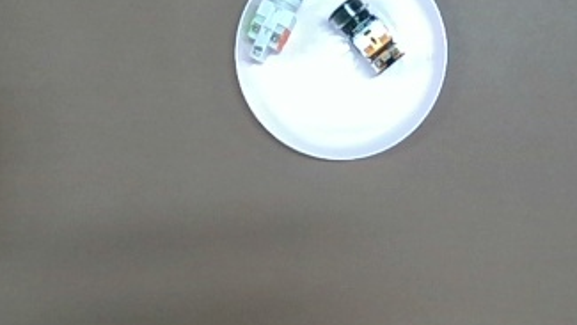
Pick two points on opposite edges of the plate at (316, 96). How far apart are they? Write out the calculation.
Actual size ≈ 18.5 cm
Edges: (235, 52), (446, 52)
Apparent size = 446 - 235 = 211 px
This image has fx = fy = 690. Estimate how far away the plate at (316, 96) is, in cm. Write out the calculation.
Depth = focal length * actual size / apparent size = 690 * 18.5 / 211 = 60.5 cm
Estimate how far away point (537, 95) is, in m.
0.616
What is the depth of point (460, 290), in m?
0.636
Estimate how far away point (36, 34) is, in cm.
61.8
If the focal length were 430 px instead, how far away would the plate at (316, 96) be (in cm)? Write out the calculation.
Depth = focal length * actual size / apparent size = 430 * 18.5 / 211 = 37.7 cm
